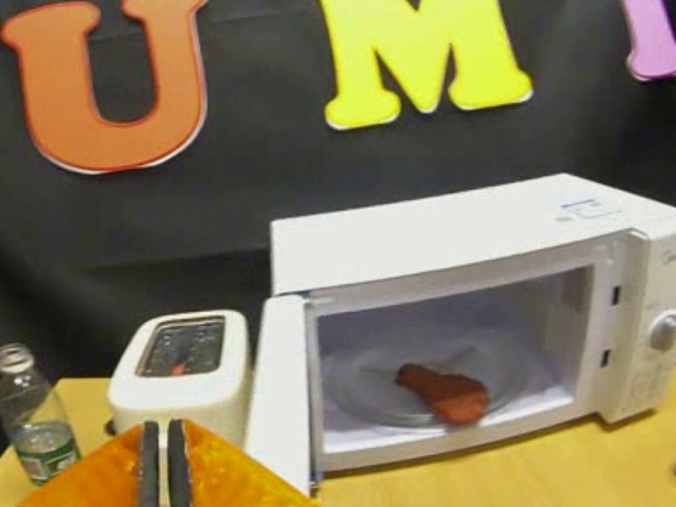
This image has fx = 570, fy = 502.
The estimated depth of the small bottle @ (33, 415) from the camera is 39 centimeters.
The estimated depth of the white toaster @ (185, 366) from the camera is 47 centimeters.
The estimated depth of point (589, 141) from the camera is 86 centimeters.
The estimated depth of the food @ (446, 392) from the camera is 56 centimeters.
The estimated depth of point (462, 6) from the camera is 79 centimeters.
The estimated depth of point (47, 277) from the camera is 72 centimeters.
